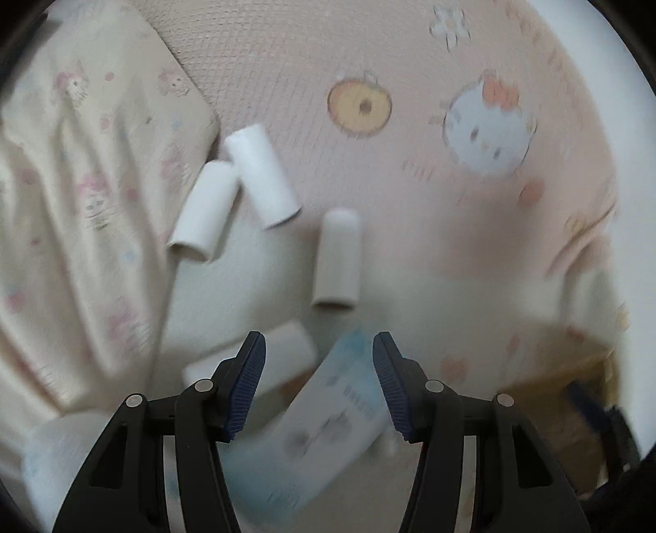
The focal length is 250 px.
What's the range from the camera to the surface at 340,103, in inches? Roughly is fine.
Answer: Approximately 8 inches
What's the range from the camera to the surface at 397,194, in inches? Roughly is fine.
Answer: Approximately 11 inches
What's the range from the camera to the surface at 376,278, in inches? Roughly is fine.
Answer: Approximately 12 inches
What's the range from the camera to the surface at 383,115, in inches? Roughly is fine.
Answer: Approximately 9 inches
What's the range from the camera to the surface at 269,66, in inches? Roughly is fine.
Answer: Approximately 7 inches
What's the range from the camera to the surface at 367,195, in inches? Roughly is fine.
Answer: Approximately 11 inches
